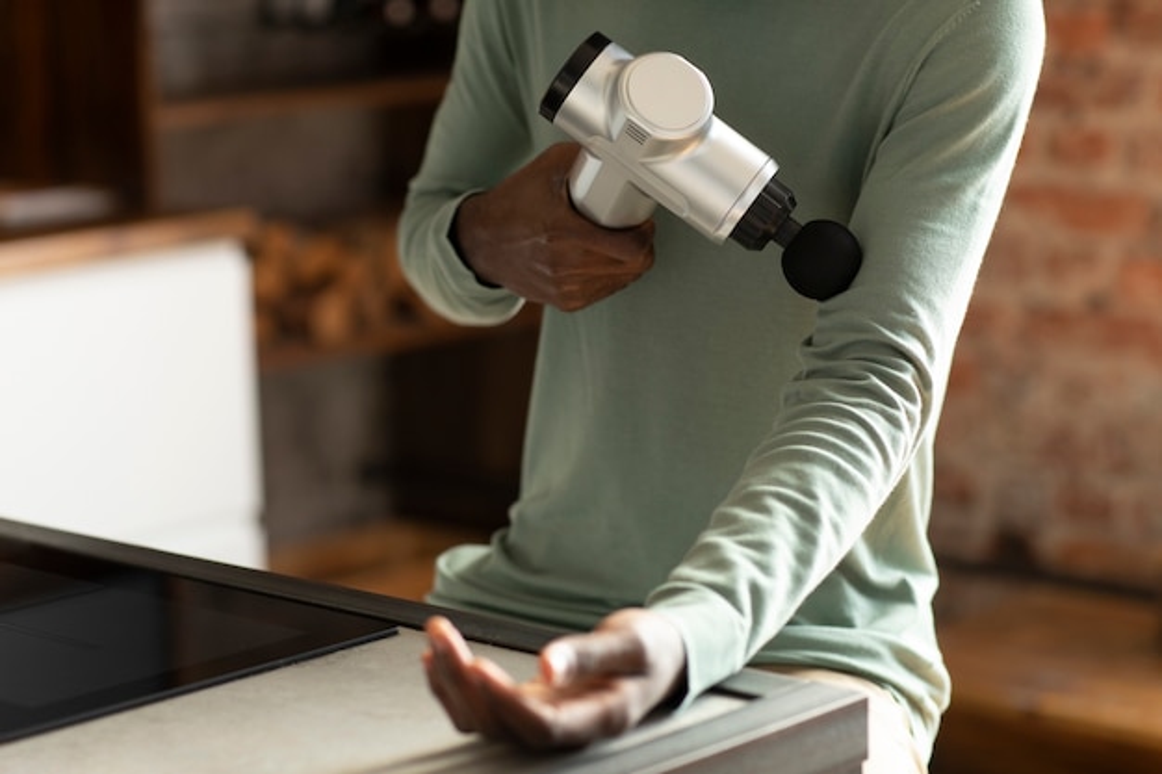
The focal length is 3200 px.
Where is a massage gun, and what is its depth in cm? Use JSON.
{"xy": [682, 164], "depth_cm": 196.7}
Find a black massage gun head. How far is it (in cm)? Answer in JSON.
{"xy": [802, 245], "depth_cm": 200.3}
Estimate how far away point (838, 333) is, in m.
2.019
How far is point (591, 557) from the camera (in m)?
2.230
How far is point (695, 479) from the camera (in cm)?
219.6
